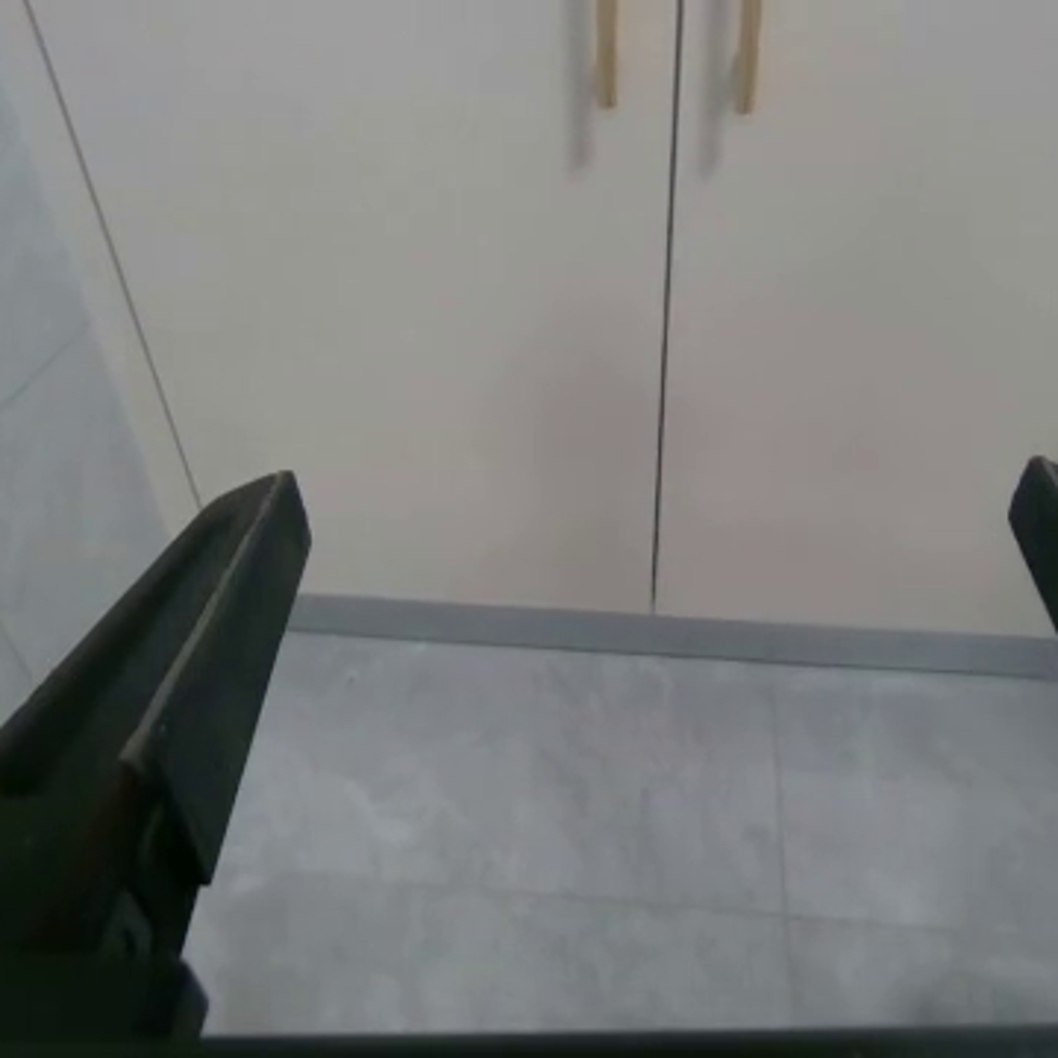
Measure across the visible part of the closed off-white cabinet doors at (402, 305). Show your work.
Physical size ≈ 38.0 cm
Endpoints: (136, 305), (662, 305)
Size in the image = 662 - 136 = 526 px
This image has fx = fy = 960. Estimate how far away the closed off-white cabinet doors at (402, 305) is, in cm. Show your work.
Depth = focal length * physical size / size in the image = 960 * 38.0 / 526 = 69.4 cm
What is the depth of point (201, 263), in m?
0.665
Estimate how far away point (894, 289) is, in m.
0.633
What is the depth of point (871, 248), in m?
0.616
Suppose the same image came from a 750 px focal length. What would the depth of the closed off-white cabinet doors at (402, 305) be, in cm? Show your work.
Depth = focal length * physical size / size in the image = 750 * 38.0 / 526 = 54.2 cm
